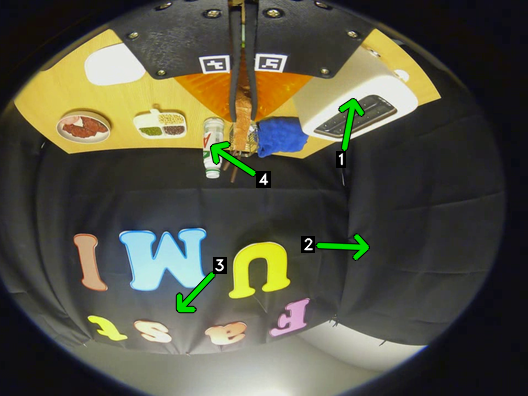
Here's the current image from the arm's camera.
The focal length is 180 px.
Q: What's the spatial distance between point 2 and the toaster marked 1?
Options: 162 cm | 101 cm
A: 101 cm
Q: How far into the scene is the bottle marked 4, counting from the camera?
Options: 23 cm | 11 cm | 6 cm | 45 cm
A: 45 cm
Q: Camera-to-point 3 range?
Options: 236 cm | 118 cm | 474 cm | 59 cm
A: 59 cm
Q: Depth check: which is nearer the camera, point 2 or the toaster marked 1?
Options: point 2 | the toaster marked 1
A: the toaster marked 1
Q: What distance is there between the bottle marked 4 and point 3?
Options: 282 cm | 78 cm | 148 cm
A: 78 cm
